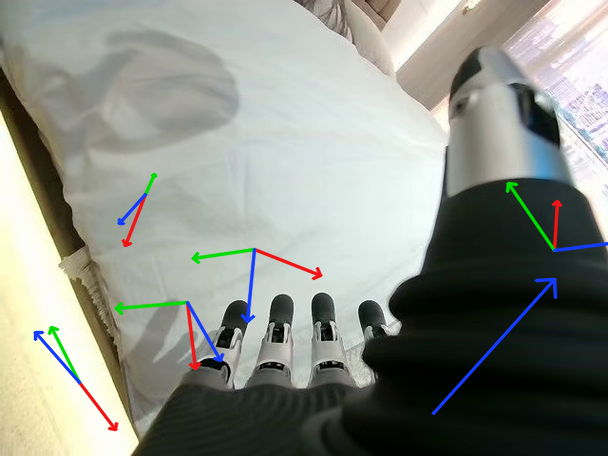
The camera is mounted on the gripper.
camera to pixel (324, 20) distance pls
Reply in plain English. Close to 45.8 inches.
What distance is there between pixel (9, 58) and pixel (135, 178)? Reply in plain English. It comes to 7.3 inches.
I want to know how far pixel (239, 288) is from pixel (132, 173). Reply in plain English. Just about 6.4 inches.
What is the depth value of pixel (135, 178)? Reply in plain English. Its depth is about 11.9 inches.
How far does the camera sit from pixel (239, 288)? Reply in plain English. Close to 12.3 inches.
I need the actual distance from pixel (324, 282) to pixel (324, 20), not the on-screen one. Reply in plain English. ~48.9 inches
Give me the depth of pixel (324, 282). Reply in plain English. About 12.2 inches.
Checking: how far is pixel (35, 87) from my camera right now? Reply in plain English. Depth: 11.6 inches.
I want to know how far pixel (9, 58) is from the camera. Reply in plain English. Estimated at 11.8 inches.
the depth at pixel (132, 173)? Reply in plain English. That's 11.9 inches.
